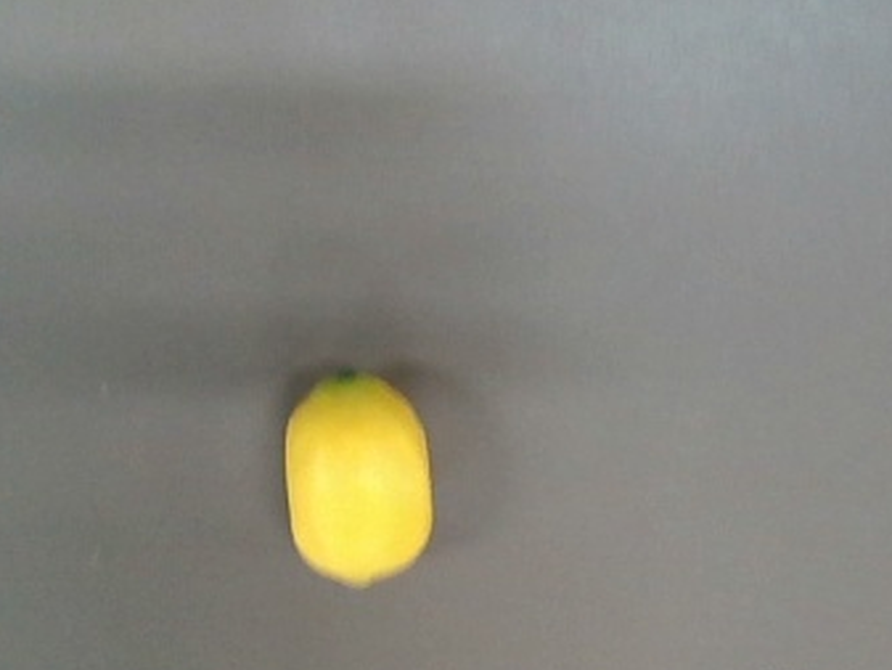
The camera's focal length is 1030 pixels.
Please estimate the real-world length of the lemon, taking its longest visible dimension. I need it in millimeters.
The overall length of the lemon works out to 89mm.
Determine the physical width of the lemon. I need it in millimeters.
The width across the lemon works out to 58mm.
